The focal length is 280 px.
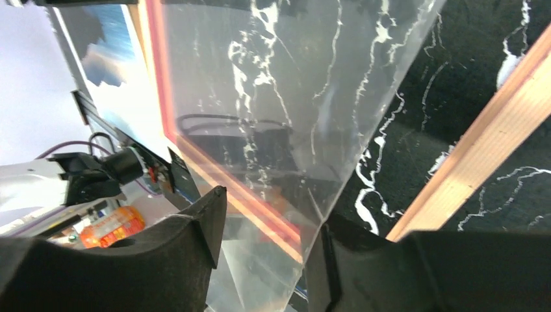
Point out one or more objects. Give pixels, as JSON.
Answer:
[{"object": "clear pane", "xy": [279, 85]}]

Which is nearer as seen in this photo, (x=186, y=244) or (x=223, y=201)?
(x=186, y=244)

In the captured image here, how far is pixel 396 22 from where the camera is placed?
156 mm

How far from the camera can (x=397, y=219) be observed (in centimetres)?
21.4

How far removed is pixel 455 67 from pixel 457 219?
9.8 cm

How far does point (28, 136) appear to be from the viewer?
2.130 ft

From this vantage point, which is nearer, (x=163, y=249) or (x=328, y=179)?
(x=163, y=249)

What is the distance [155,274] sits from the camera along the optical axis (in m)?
0.06

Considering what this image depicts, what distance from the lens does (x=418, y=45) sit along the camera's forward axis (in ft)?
0.50

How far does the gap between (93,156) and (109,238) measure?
34.7 cm

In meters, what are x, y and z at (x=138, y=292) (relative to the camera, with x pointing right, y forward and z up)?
(-0.028, 0.056, -0.027)

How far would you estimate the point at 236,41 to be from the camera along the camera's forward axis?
0.806ft

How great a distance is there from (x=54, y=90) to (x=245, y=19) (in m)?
0.65

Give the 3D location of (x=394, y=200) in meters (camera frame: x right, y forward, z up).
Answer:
(0.088, 0.209, -0.031)

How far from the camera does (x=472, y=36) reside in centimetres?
13.6

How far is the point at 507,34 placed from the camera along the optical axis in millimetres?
128

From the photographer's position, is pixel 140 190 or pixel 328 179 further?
pixel 140 190

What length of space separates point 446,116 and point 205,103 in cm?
24.2
